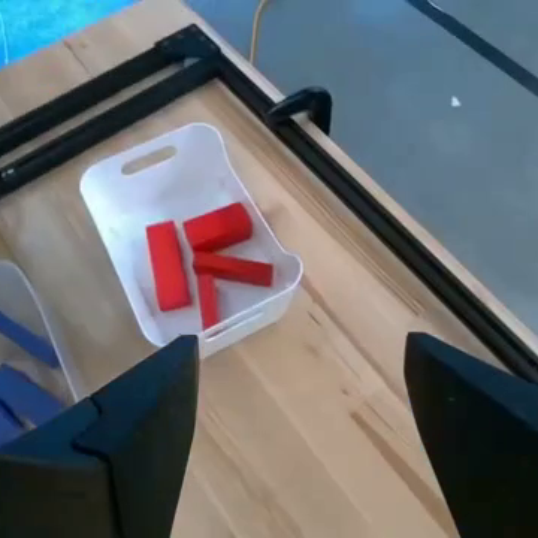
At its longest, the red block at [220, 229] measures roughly six centimetres.
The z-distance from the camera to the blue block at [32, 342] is forty-three centimetres.
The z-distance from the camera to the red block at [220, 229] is forty-seven centimetres.
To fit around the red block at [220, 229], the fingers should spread four centimetres.
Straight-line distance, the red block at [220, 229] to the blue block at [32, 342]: twenty centimetres.
